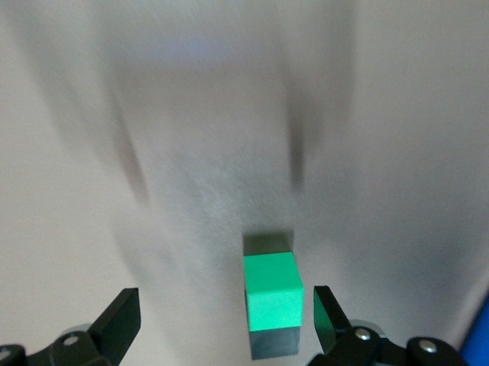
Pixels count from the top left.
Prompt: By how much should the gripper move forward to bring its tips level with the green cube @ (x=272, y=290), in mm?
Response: 9 mm

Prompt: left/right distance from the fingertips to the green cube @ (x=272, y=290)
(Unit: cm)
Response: right: 2.6 cm

